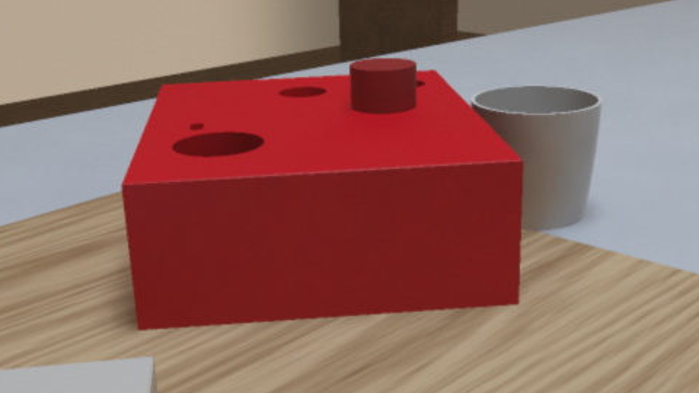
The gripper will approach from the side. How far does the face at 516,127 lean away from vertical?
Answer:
About 2 degrees.
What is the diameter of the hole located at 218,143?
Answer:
About 0.038 m.
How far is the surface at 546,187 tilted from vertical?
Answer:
About 6 degrees.
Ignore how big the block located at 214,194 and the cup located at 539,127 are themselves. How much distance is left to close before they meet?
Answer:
About 0.004 m.
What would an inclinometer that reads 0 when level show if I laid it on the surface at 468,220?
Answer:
About 90 degrees.
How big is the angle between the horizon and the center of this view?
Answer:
About 19 degrees.
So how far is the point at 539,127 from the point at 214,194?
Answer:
About 0.162 m.
